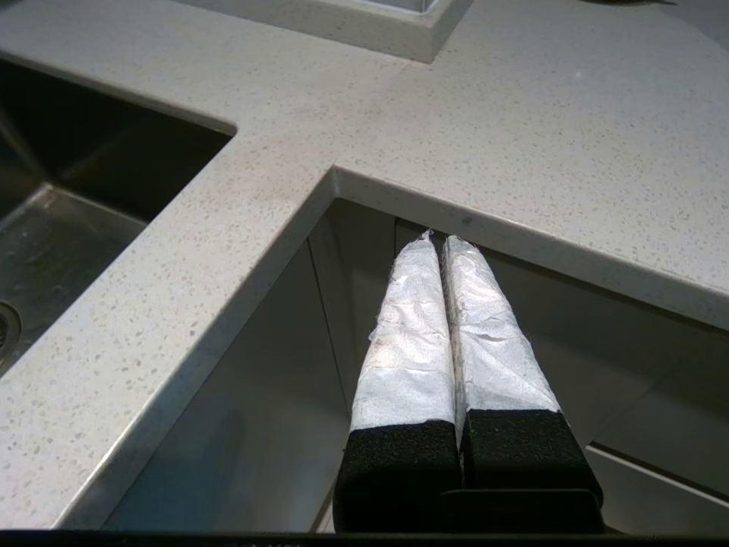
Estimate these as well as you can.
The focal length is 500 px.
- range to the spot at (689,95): 18.7 inches
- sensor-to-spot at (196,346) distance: 13.4 inches
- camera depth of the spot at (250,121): 18.6 inches
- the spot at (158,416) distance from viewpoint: 12.9 inches
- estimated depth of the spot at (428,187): 16.3 inches
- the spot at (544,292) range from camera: 17.9 inches
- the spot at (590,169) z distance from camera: 16.5 inches
